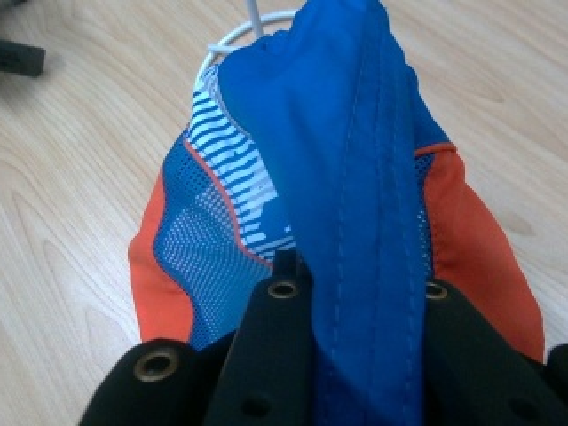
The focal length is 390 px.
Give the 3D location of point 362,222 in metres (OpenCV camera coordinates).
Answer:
(0.017, 0.002, 0.080)

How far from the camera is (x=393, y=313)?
71 mm

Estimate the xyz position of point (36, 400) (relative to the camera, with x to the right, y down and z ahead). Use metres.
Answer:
(-0.144, 0.109, 0.227)

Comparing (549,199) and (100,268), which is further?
(100,268)

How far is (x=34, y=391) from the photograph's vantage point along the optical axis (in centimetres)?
22.9

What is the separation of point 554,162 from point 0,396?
362mm

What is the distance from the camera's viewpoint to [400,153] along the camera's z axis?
0.303 feet

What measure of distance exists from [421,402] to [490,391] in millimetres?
16

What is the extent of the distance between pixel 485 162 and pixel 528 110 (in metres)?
0.049

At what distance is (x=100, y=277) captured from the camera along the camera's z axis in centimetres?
24.9

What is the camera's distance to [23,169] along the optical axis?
289 millimetres

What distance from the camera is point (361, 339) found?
0.225ft

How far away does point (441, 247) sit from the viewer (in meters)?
0.112

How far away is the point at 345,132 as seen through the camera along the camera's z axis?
9.1 centimetres

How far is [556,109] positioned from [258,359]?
0.275 metres

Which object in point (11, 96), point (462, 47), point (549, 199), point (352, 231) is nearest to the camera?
point (352, 231)

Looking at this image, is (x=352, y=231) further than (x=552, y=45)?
No

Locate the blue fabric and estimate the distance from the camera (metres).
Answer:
[364, 178], 0.085 metres
